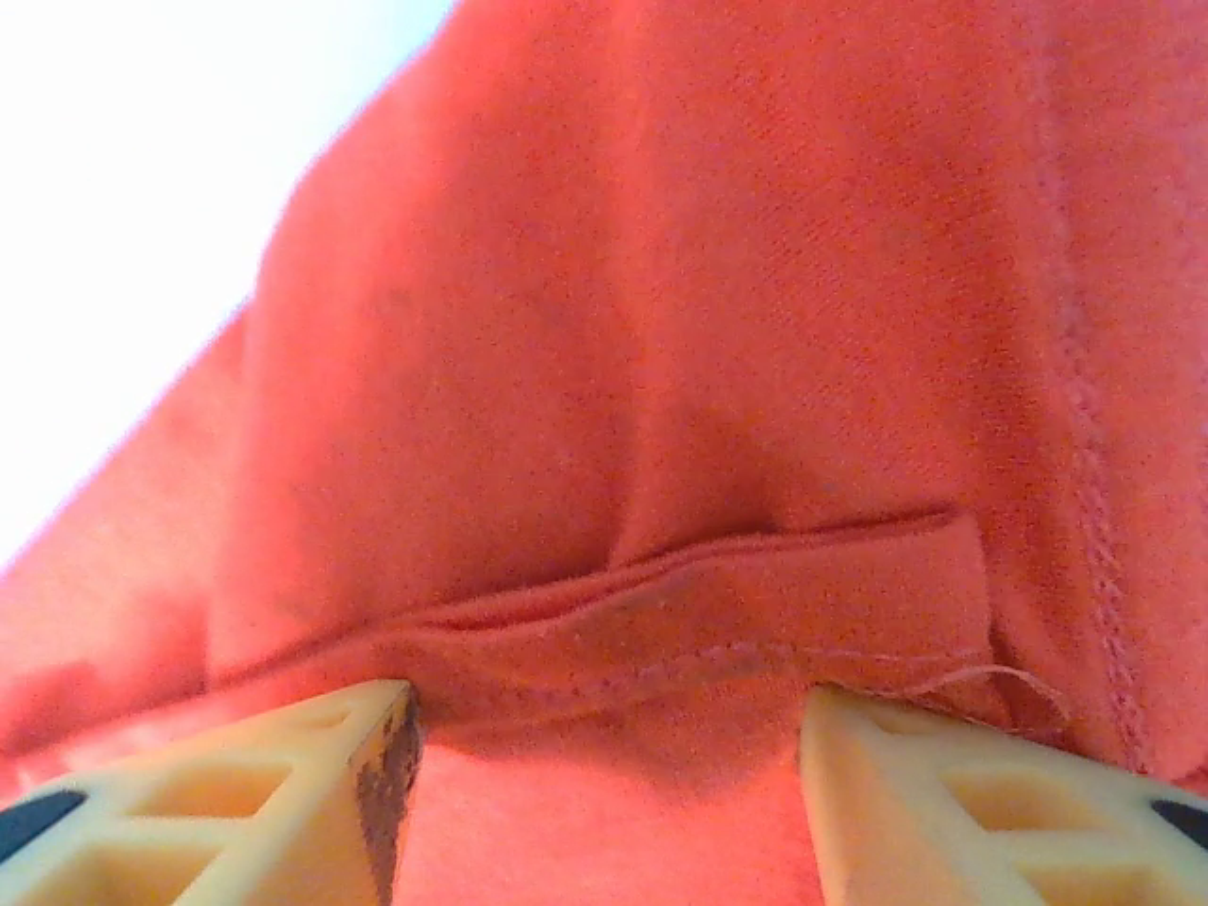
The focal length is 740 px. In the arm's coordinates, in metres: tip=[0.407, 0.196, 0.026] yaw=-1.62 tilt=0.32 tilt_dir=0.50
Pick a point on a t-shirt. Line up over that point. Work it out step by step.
T-shirt: pixel (718, 604)
Going straight down, the gripper lands at: (611, 718)
Offset right in the picture ≈ 0.013 m
Offset up in the picture ≈ 0.019 m
Picture right, in the arm's axes = (cos(yaw), sin(yaw)) = (cos(-1.62), sin(-1.62)) = (-0.049, -0.999)
Picture up, in the arm's axes = (-sin(yaw), cos(yaw)) = (0.999, -0.049)
Move = offset right × picture right + offset up × picture up = 0.013 × (-0.049, -0.999) + 0.019 × (0.999, -0.049) = (0.018, -0.014) m
New position = tip + move = (0.407, 0.196) + (0.018, -0.014) = (0.425, 0.182) m
Distance to move = √(0.018² + (-0.014)²) = 0.023 m
Lined up before moving (within 0.02 m)? 0.023 ≥ 0.02, so no
